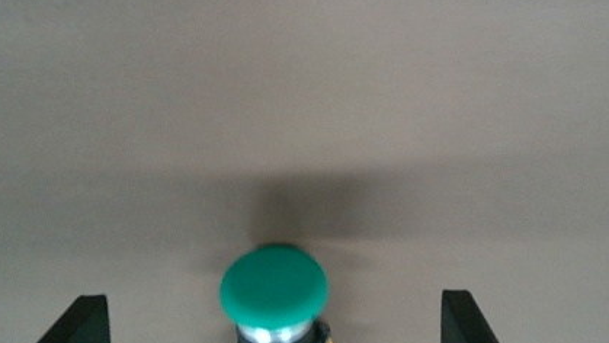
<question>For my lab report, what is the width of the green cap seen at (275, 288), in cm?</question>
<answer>Around 3.9 centimeters across.</answer>
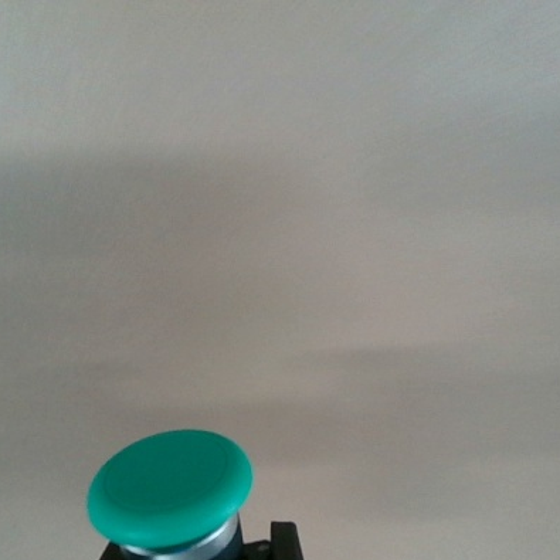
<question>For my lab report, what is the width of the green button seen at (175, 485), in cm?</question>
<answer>Around 3.7 centimeters across.</answer>
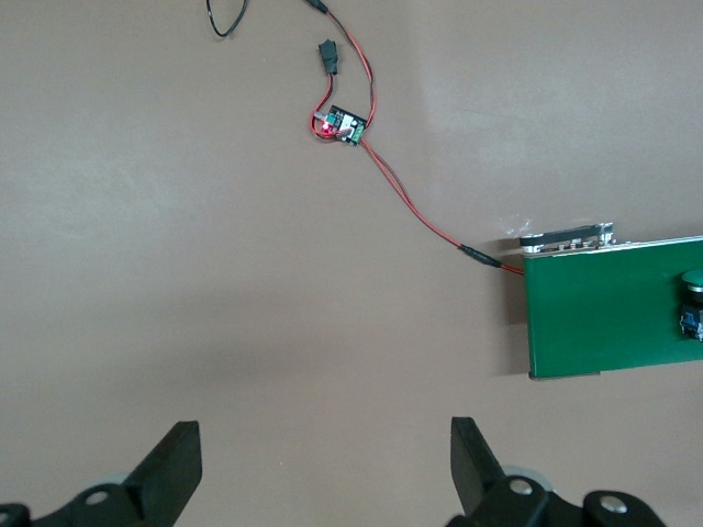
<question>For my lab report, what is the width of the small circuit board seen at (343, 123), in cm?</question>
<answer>Around 3.4 centimeters across.</answer>
